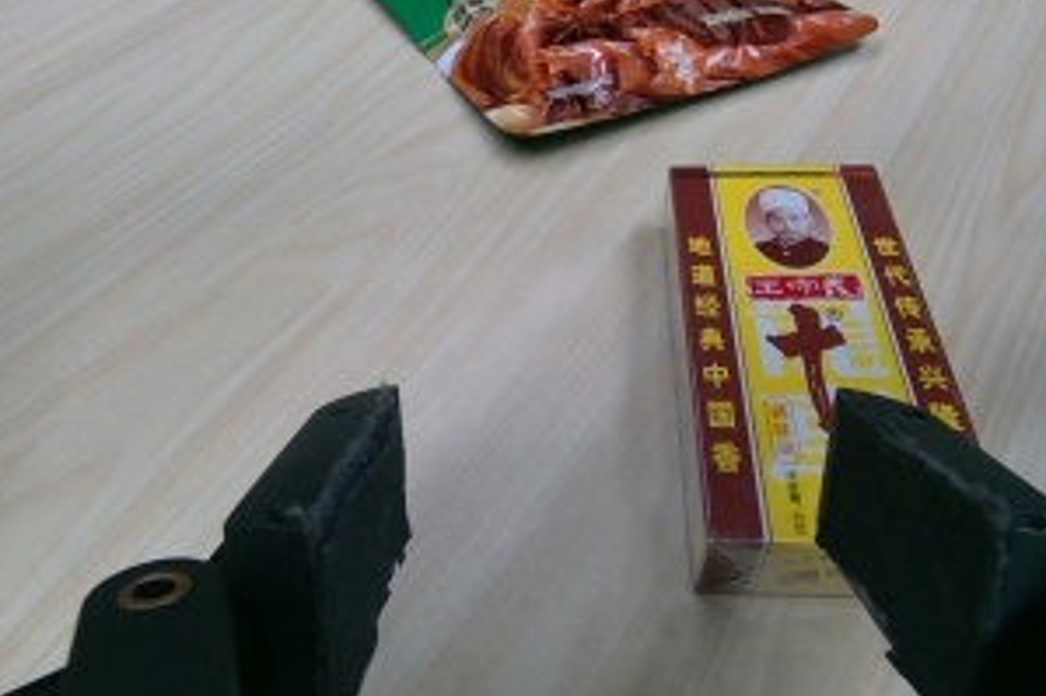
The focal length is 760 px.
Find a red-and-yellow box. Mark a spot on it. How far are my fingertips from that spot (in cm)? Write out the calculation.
Where the fingertips would meet: at (614, 445), depth ≈ 11.4 cm
Red-and-yellow box: at (802, 323), depth ≈ 17.8 cm
Forward = object depth − fingertip depth = 17.8 − 11.4 = 6.4 cm
Right of the fingertips ≈ 5.0 cm
Down from the fingertips ≈ -2.4 cm
Straight-line distance = √(forward² + right² + down²) = √(6.4² + 5.0² + (-2.4)²) = 8.5 cm
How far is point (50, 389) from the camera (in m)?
0.20
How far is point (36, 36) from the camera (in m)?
0.33
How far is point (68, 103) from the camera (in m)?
0.29
